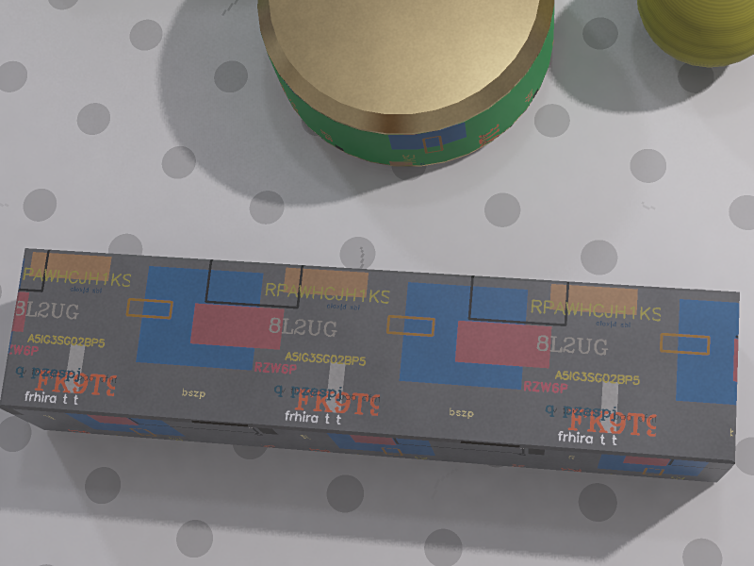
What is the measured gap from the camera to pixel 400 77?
1.280 feet

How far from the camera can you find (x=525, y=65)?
39.0 cm

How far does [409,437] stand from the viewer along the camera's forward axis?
1.185ft

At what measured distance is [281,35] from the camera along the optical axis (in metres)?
0.397

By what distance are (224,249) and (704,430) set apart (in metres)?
0.151

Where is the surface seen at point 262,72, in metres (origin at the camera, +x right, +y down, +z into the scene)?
(-0.035, -0.065, 0.433)

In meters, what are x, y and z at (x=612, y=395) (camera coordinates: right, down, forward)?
(0.060, 0.029, 0.358)

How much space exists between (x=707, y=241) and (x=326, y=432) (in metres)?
0.126

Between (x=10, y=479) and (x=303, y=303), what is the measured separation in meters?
0.106

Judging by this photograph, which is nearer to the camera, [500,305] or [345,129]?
[500,305]

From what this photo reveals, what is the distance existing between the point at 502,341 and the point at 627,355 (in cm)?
3.2

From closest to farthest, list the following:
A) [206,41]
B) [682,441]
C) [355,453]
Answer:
[682,441]
[355,453]
[206,41]

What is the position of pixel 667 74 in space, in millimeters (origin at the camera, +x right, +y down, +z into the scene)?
(86, -62, 419)

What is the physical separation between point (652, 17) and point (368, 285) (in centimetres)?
11.2

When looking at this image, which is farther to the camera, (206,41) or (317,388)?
(206,41)

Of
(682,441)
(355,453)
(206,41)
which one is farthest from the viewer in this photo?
(206,41)

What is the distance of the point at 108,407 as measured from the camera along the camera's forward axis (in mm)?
371

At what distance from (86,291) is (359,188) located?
0.089 metres

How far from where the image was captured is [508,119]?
40.8cm

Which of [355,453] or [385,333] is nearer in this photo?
[385,333]

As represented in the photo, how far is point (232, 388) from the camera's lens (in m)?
0.369

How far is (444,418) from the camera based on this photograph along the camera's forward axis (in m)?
0.361

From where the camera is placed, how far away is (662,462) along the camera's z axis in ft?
1.181
